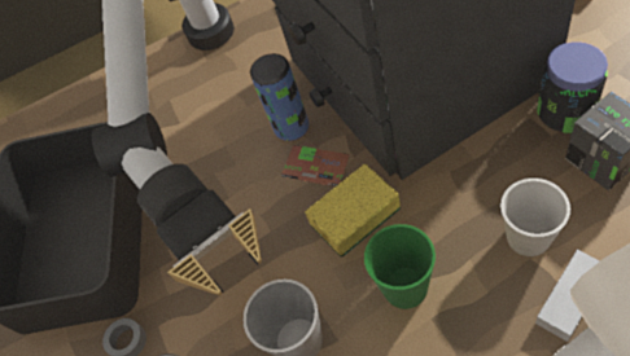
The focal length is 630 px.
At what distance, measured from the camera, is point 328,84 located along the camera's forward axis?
86.5 cm

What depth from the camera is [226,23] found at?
102.5cm

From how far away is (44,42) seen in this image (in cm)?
248.4

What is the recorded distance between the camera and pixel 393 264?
76.6 cm

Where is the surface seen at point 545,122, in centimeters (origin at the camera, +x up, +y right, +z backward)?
(7.5, 30.9, -83.9)

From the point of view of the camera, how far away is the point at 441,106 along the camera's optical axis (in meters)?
0.769

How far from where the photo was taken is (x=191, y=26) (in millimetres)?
1032

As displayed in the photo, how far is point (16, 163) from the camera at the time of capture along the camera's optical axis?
92.7 centimetres

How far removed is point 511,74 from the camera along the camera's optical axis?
31.63 inches

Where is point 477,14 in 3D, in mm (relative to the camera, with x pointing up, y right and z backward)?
(176, 175, -677)

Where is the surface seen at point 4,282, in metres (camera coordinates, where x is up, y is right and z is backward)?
(-0.139, -0.410, -0.848)

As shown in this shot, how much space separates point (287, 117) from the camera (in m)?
0.867
